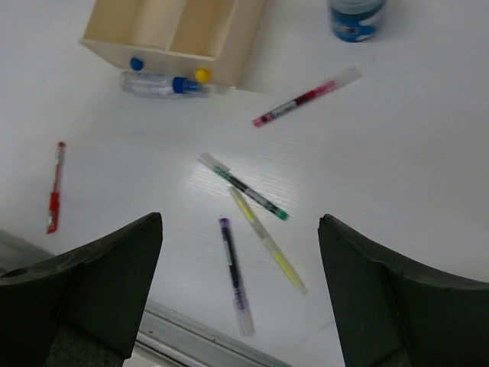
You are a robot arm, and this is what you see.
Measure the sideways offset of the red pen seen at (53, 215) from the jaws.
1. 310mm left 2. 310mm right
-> 1
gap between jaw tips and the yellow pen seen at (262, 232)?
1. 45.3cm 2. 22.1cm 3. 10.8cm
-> 2
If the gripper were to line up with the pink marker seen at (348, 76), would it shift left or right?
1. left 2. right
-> 2
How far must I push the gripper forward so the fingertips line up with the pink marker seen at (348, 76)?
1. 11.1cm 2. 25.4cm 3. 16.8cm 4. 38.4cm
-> 2
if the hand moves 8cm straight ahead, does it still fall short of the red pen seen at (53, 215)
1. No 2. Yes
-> 2
